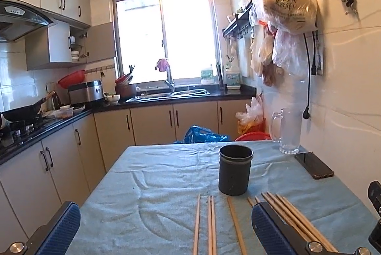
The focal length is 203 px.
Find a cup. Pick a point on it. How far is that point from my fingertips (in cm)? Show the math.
Where the fingertips would meet: at (166, 197), depth ≈ 13.1 cm
Cup: at (235, 170), depth ≈ 43.1 cm
Forward = object depth − fingertip depth = 43.1 − 13.1 = 30.0 cm
Right of the fingertips ≈ 15.2 cm
Down from the fingertips ≈ 2.2 cm
Distance = √(forward² + right² + down²) = √(30.0² + 15.2² + 2.2²) = 33.7 cm
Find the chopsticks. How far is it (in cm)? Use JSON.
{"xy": [211, 242], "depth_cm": 32.7}
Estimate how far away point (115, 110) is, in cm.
171.7
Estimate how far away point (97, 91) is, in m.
1.765
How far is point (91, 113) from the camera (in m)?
1.703
